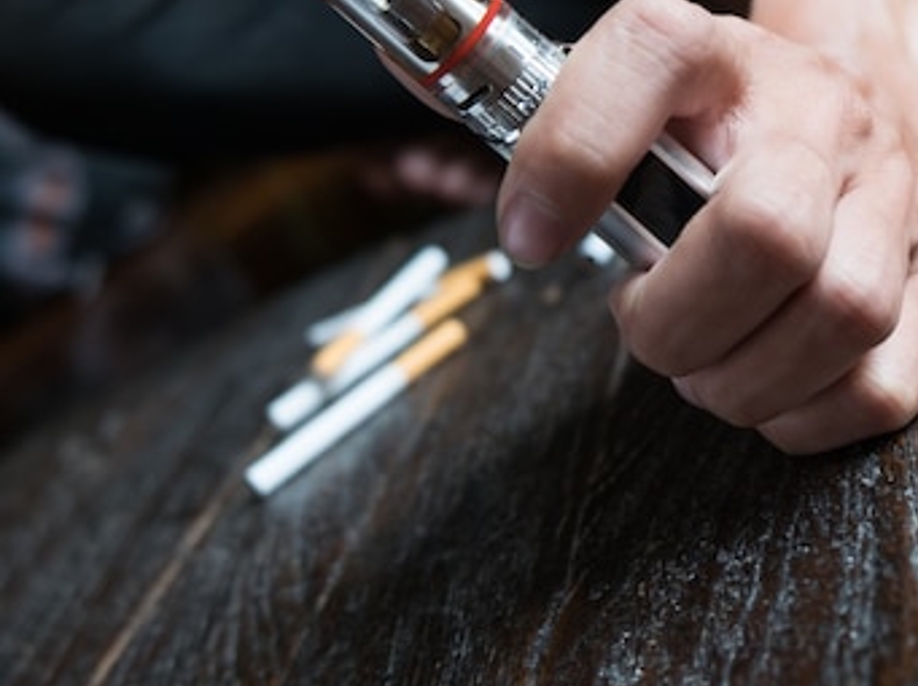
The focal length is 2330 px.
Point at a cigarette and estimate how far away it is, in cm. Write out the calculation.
Pixel: (386, 340)
Opposite edges: (270, 423), (504, 256)
Span in pixels = sqrt((504 - 270)^2 + (423 - 256)^2) = 287 px
True span ≈ 7.9 cm
Distance from the camera = focal length * true span / span in pixels = 2330 * 7.9 / 287 = 64.1 cm
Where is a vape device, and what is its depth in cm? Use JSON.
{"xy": [450, 28], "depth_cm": 43.1}
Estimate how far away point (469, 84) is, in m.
0.436
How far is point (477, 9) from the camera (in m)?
0.432
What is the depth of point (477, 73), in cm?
43.4
